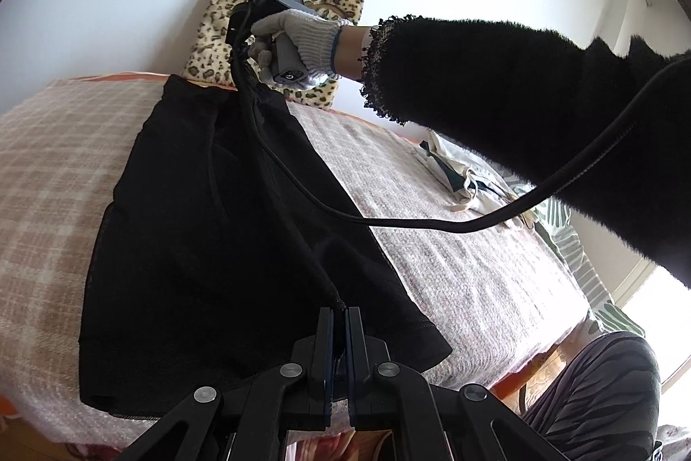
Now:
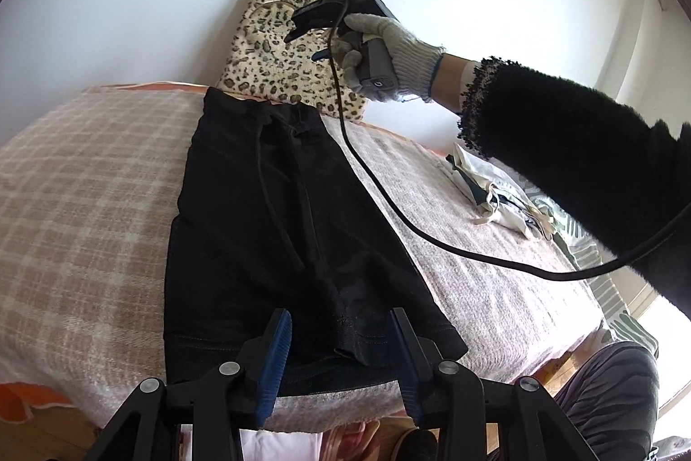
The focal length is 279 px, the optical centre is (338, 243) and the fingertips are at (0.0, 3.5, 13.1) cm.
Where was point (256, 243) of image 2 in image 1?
[193, 232]
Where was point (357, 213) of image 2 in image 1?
[321, 198]
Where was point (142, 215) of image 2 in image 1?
[80, 205]
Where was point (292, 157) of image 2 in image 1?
[247, 140]
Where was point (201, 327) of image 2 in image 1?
[121, 331]
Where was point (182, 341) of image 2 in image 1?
[100, 347]
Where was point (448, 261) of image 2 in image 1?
[422, 250]
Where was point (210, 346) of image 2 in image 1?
[130, 354]
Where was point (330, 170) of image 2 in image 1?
[293, 154]
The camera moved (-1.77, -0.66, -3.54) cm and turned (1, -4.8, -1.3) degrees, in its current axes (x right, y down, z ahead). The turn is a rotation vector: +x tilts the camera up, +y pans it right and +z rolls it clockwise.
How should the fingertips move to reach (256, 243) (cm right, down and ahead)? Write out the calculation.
Same point in image 1: (193, 232)
Lens distortion: too large to triangulate
Estimated depth ≈ 20.9 cm
Right of the camera ≈ -6.4 cm
Down from the camera ≈ 0.1 cm
Offset = (right, down, depth) - fingertips = (-6.4, 0.1, 20.9) - (0.0, 3.5, 13.1) = (-6.4, -3.4, 7.8) cm
Is that point where the fingertips would close? no
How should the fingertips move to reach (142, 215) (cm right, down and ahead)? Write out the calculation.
Same point in image 1: (80, 205)
Lens distortion: too large to triangulate
Estimated depth ≈ 19.3 cm
Right of the camera ≈ -16.6 cm
Down from the camera ≈ -2.3 cm
Offset = (right, down, depth) - fingertips = (-16.6, -2.3, 19.3) - (0.0, 3.5, 13.1) = (-16.6, -5.8, 6.2) cm
Is that point where the fingertips would close? no
